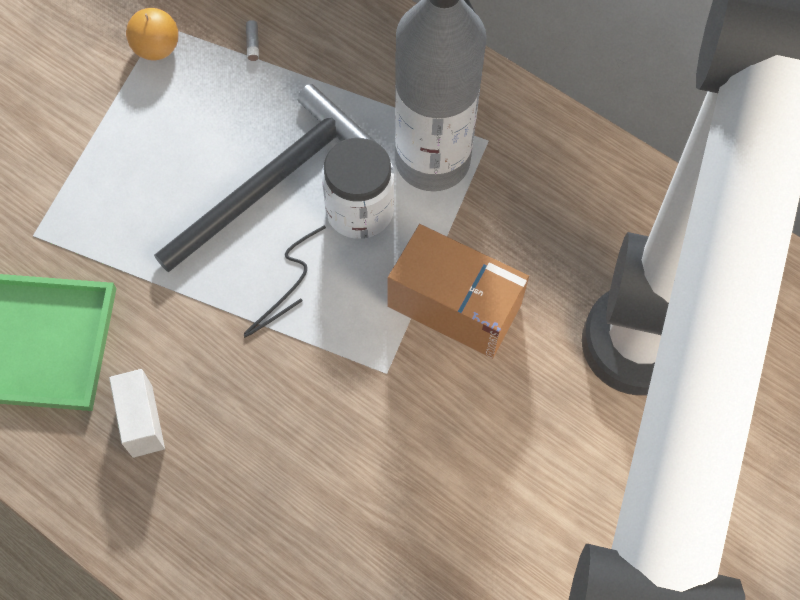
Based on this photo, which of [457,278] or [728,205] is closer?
[728,205]

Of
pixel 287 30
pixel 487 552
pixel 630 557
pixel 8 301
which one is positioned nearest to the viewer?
pixel 630 557

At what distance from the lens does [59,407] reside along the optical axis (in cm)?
118.0

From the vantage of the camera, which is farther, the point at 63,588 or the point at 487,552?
the point at 63,588

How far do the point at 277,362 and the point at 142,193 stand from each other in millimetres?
261

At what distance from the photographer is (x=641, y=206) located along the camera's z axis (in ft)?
4.208

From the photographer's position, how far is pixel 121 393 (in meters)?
1.133

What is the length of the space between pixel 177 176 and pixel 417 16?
38.2 centimetres

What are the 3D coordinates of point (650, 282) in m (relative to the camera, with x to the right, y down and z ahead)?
(0.230, -0.016, 1.032)

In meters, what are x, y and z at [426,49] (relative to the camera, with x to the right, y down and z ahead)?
(0.025, -0.237, 1.060)

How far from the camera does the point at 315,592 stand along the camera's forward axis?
3.644 feet

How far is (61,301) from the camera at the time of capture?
122.8 cm

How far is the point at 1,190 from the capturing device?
4.214ft

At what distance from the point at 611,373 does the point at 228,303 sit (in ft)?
1.375

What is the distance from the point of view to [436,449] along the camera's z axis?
116.9cm

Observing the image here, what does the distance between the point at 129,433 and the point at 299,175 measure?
362 millimetres

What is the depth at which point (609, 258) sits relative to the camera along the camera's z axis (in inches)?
49.47
